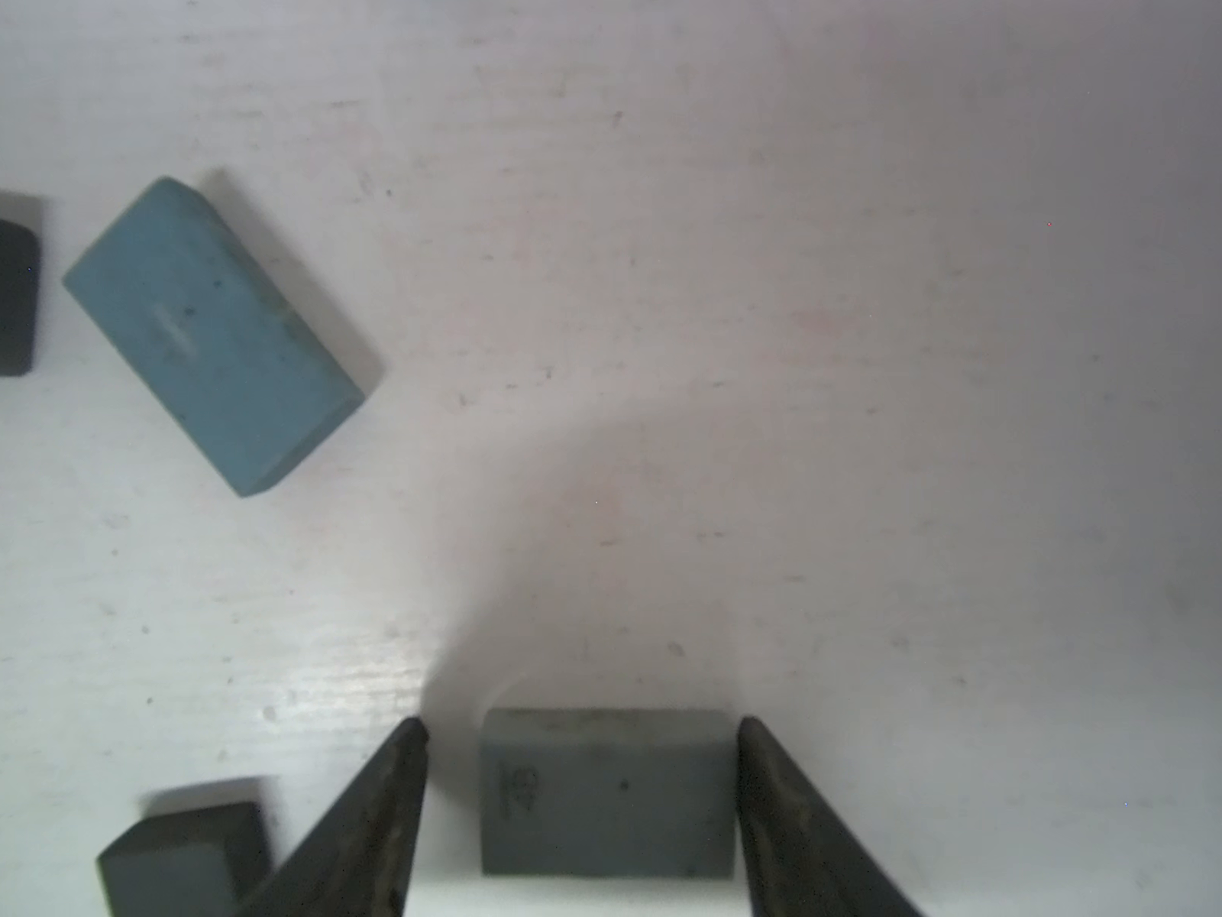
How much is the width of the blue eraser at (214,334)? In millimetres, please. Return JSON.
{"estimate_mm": 25}
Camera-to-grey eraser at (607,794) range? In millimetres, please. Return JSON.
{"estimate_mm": 85}
